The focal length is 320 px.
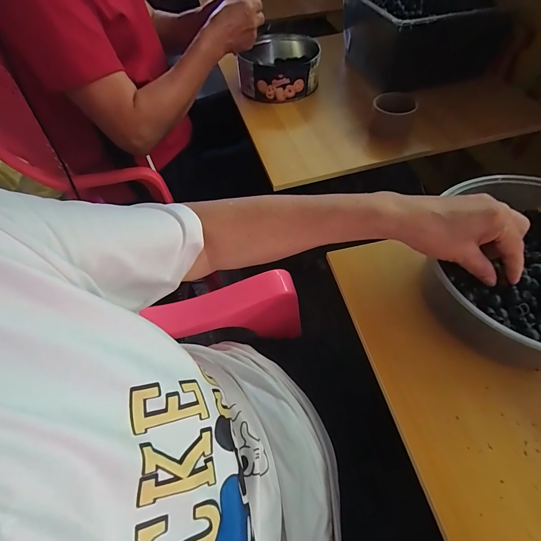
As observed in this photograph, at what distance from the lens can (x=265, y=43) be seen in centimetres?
84.7

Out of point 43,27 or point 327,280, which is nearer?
point 43,27

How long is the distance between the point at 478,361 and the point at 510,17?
0.868 m

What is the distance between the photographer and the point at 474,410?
327 mm

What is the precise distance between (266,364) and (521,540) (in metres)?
0.295

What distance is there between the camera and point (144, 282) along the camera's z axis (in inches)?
11.24

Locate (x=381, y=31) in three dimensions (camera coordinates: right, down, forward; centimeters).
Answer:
(26.8, -57.6, 77.1)

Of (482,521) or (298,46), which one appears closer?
(482,521)

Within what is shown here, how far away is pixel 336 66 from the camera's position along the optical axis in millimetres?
904

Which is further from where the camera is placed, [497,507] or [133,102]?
[133,102]

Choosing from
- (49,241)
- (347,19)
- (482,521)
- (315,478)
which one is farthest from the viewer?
(347,19)

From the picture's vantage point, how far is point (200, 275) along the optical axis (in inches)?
14.88

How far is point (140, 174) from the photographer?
73.7 cm

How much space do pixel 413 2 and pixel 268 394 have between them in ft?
2.617

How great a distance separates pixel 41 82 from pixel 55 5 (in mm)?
124

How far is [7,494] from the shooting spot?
143 millimetres

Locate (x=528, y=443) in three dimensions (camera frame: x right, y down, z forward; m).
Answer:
(0.249, 0.167, 0.309)

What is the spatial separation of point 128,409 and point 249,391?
19.1 cm

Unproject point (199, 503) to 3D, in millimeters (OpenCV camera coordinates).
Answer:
(-47, 155, 213)

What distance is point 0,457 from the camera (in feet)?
0.481

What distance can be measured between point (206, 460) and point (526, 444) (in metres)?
0.304

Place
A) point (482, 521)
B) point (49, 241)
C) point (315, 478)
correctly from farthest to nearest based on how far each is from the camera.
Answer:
point (315, 478) > point (482, 521) > point (49, 241)

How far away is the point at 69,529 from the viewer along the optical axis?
16.1cm
